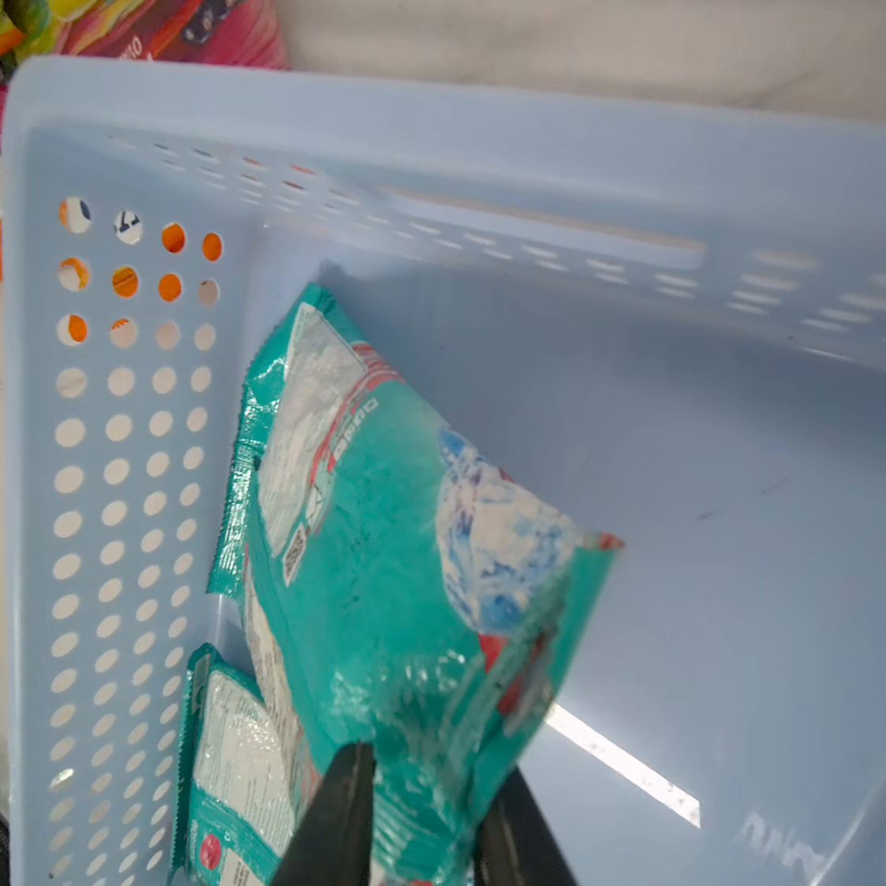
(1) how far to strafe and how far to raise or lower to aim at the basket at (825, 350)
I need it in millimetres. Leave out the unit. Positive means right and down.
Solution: [96, -56]
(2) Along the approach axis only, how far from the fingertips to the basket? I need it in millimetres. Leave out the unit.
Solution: 62
